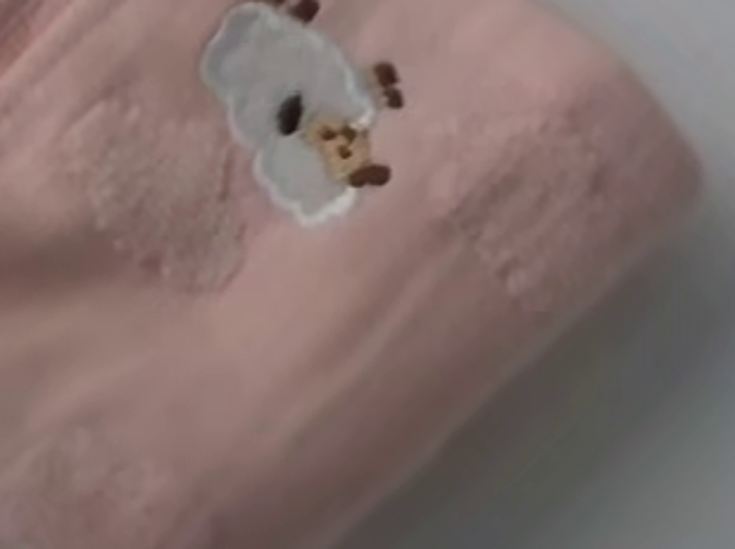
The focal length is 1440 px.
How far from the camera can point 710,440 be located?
0.933 ft

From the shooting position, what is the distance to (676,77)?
291mm

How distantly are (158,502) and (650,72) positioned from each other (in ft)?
0.44

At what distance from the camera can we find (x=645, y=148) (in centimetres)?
24.1

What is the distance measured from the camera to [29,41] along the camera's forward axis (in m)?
0.24

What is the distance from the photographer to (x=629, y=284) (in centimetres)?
28.6

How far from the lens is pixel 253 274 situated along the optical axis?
236mm

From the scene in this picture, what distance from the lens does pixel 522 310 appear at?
0.784 ft

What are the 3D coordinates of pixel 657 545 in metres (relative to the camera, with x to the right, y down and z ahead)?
(0.056, 0.052, 0.282)

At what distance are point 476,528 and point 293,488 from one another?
62 mm

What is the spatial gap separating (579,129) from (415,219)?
0.03 meters

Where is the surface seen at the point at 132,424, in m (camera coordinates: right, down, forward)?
(-0.037, 0.024, 0.226)

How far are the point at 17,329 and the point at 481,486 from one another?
9.8 cm

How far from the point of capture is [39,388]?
229 mm

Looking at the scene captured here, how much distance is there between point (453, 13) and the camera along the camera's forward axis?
24.6cm

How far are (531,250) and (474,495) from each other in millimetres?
63

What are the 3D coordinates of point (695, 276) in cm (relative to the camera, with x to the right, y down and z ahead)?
(6.4, 0.1, 28.7)

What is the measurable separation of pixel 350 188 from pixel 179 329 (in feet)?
0.12
